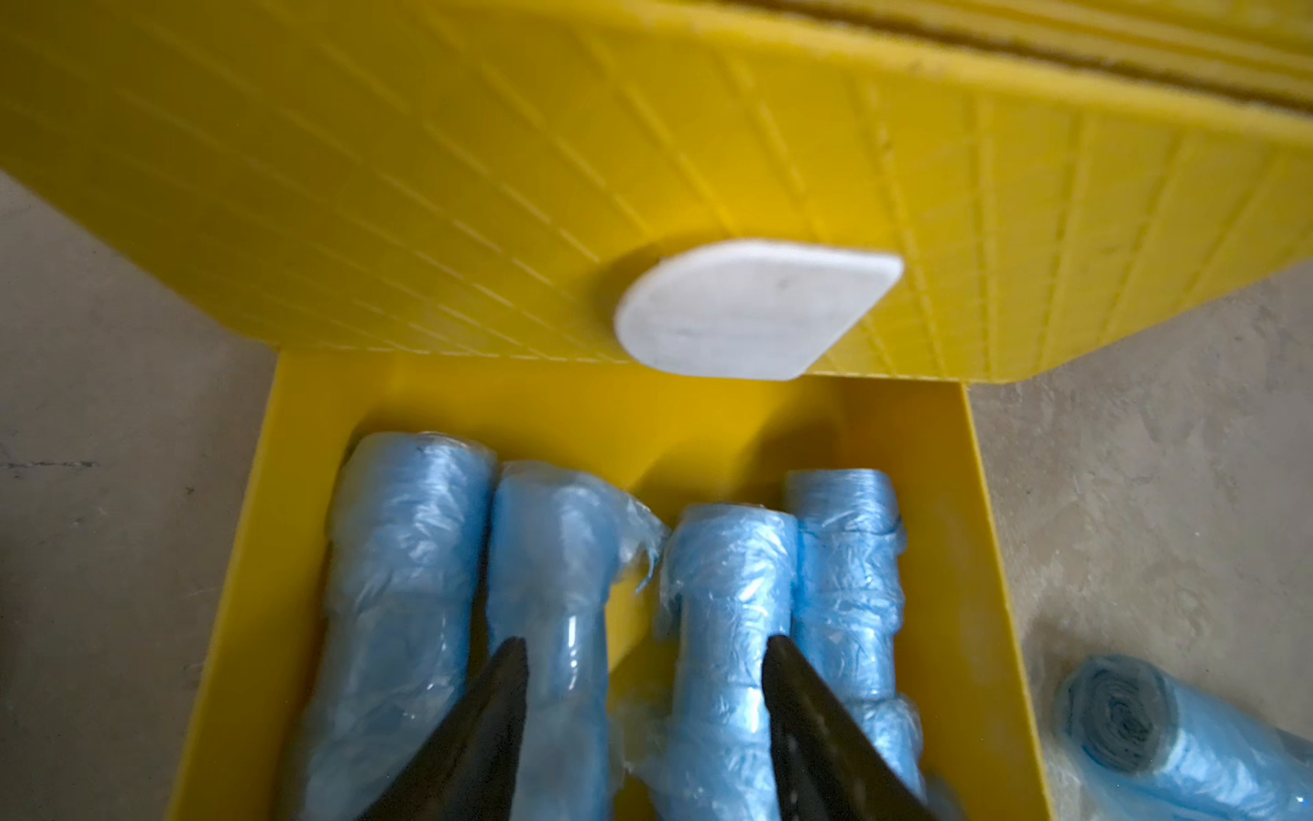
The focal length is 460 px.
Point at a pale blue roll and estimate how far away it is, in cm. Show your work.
Location: (407, 523)
Opposite edges: (327, 620), (469, 644)
Size in pixels = √((469 - 327)² + (644 - 620)²) = 144 px
Real size ≈ 3.6 cm
Distance = focal length · real size / size in pixels = 460 · 3.6 / 144 = 11.5 cm
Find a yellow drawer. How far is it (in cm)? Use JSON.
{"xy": [686, 440], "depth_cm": 17.8}
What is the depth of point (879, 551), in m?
0.142
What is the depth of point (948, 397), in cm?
13.9
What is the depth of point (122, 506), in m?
0.147
